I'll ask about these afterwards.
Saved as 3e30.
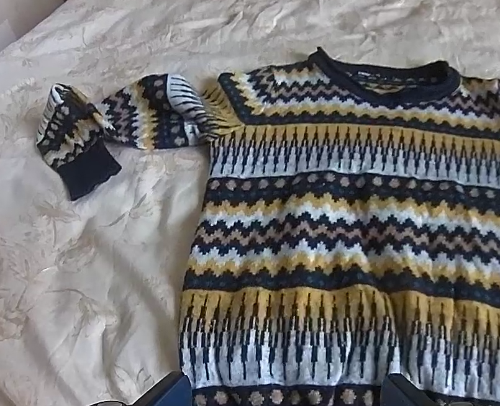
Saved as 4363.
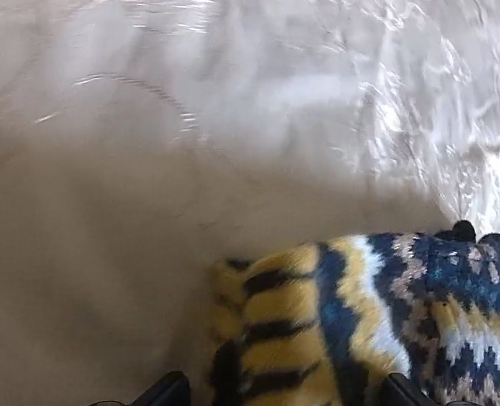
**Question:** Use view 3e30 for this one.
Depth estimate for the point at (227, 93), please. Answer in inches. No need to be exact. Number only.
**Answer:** 22

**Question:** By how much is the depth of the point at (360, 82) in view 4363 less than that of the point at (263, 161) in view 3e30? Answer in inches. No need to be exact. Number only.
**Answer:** 10

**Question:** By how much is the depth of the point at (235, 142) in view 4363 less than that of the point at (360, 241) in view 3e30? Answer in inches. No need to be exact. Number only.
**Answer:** 9

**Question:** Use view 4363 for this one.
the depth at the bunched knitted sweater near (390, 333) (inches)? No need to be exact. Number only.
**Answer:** 5

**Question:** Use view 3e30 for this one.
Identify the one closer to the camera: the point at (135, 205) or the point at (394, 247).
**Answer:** point at (394, 247)

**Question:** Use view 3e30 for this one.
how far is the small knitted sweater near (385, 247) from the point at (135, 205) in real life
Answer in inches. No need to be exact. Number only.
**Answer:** 10

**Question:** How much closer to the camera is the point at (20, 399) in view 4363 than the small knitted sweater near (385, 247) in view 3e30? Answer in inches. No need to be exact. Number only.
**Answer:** 11

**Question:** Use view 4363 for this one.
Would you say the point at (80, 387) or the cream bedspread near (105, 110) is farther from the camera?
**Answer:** cream bedspread near (105, 110)

